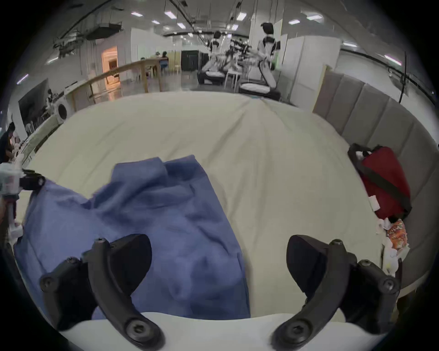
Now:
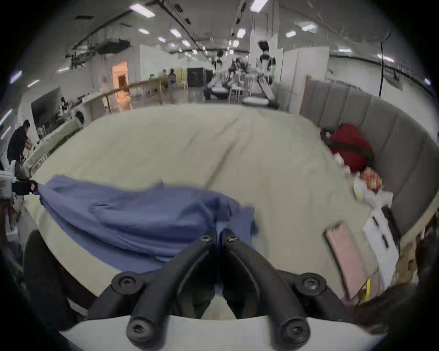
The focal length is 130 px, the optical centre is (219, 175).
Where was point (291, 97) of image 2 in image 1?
[293, 87]
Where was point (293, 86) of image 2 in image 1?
[296, 75]
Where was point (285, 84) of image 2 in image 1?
[287, 72]
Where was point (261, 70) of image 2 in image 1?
[264, 54]
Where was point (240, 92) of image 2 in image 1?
[237, 77]
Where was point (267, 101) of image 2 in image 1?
[268, 88]
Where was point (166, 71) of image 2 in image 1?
[159, 54]
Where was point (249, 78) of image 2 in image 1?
[247, 63]
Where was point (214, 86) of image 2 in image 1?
[209, 69]
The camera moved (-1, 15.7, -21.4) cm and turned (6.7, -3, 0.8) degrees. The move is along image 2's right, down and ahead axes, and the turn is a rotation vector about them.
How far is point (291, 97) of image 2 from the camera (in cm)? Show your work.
Match in image 1: (293, 87)
Lens distortion: too large to triangulate
Estimated depth ~ 246.4 cm
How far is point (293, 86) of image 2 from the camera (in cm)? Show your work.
Match in image 1: (296, 75)
Lens distortion: too large to triangulate
Estimated depth ~ 229.1 cm
